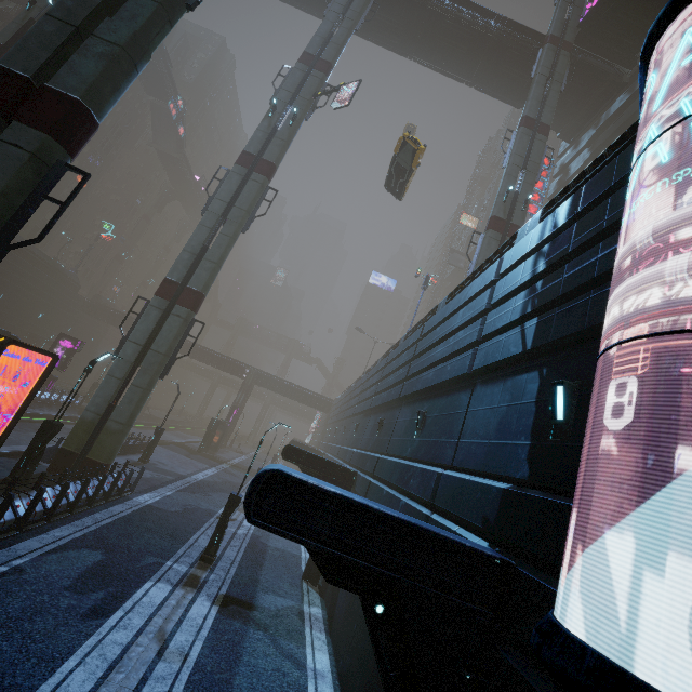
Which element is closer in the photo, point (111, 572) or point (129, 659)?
point (129, 659)

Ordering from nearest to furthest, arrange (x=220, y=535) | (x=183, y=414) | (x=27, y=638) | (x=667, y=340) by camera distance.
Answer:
(x=667, y=340) < (x=27, y=638) < (x=220, y=535) < (x=183, y=414)

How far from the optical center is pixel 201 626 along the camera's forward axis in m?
9.17

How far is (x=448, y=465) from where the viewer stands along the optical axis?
8.27 meters

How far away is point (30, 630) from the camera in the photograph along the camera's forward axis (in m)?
6.93

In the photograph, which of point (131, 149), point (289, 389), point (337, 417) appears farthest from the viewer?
point (131, 149)

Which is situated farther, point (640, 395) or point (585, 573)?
point (640, 395)

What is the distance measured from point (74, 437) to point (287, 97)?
2233 centimetres

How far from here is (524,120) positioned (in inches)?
949

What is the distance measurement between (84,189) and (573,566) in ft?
246

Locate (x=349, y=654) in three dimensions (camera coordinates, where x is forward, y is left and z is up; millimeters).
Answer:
(9125, -100, -8141)

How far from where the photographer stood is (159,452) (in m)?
29.1

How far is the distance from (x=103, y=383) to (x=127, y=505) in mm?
5631

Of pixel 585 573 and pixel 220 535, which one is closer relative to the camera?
pixel 585 573

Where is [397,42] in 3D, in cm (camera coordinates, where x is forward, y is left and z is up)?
(3212, -477, 2816)

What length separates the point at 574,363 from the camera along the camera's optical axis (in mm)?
5359

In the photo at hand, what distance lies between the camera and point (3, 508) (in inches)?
357

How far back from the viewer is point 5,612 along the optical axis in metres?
7.12

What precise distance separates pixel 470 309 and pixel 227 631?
1124 cm

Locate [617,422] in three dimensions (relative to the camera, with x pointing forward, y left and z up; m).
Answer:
(4.21, -3.31, -0.93)

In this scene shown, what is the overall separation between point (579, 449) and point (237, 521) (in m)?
19.0

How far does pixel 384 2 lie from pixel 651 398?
130 ft

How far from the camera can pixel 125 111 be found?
2197 inches
